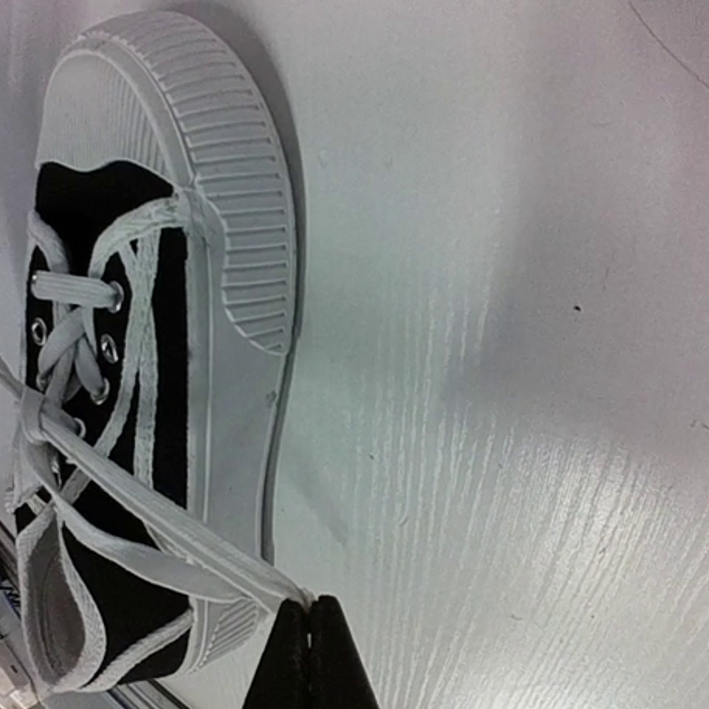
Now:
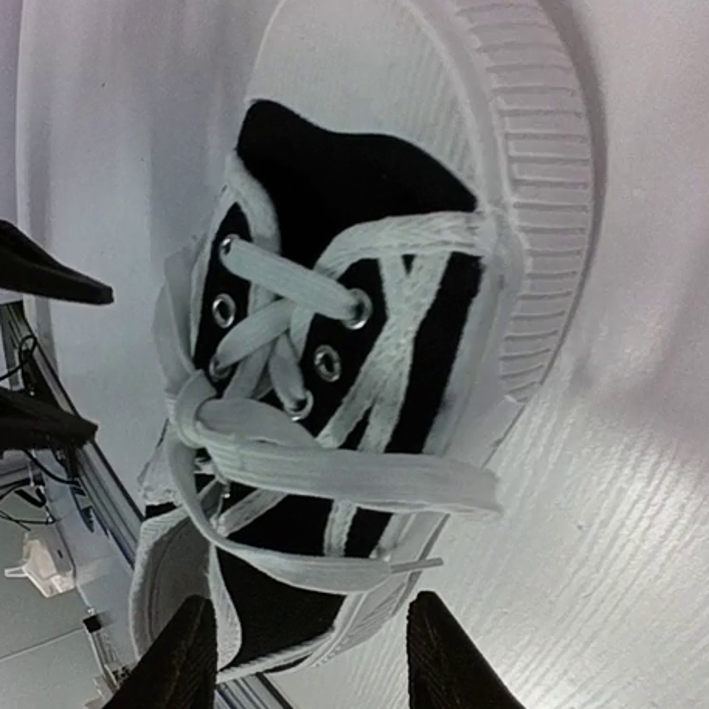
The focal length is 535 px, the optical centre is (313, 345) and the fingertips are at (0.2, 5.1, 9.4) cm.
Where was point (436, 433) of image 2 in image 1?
[193, 382]
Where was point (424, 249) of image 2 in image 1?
[142, 232]
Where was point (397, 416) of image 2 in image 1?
[157, 372]
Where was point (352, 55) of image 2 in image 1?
[88, 110]
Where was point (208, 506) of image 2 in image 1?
[53, 487]
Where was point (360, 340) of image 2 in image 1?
[121, 319]
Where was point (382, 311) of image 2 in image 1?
[128, 290]
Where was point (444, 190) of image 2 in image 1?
[150, 186]
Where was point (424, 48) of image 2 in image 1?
[125, 90]
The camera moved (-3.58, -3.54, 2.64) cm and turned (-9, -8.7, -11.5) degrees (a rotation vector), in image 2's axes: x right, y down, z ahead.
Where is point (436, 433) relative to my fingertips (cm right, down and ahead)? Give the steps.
Match in image 1: (193, 382)
Lens distortion: small
Without the rotation = (193, 382) rotated by (9, 8.7, 11.5) degrees = (279, 282)
Parallax in x = 279 - 436 = -157 px
Pixels from centre = 279 - 313 = -34 px
Depth = (focal length * move right - pixels from centre * move ahead) / parallax = (535 * (-3.58) - (-34) * 2.64) / (-157) = (-1915.3 - (-89.76)) / (-157) = -1825.54 / (-157) = 11.6 cm
Right of the camera = (x - centre x) * depth / focal length = (436 - 313) * 11.6 / 535 = 2.7 cm
Down from the camera = (y - centre y) * depth / focal length = (433 - 345) * 11.6 / 535 = 1.9 cm
From the fingertips = (right, down, depth) - fingertips = (2.7, 1.9, 11.6) - (0.2, 5.1, 9.4) = (2.5, -3.2, 2.2) cm
Between the fingers? no
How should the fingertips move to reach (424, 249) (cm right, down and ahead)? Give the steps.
Match in image 1: (142, 232)
Lens distortion: small
Without the rotation = (142, 232) rotated by (9, 8.7, 11.5) degrees = (256, 121)
Parallax in x = 256 - 424 = -168 px
Pixels from centre = 256 - 313 = -57 px
Depth = (focal length * move right - pixels from centre * move ahead) / parallax = (535 * (-3.58) - (-57) * 2.64) / (-168) = (-1915.3 - (-150.48)) / (-168) = -1764.82 / (-168) = 10.5 cm
Right of the camera = (x - centre x) * depth / focal length = (424 - 313) * 10.5 / 535 = 2.2 cm
Down from the camera = (y - centre y) * depth / focal length = (249 - 345) * 10.5 / 535 = -1.9 cm
From the fingertips = (right, down, depth) - fingertips = (2.2, -1.9, 10.5) - (0.2, 5.1, 9.4) = (2.0, -7.0, 1.1) cm
Between the fingers? no
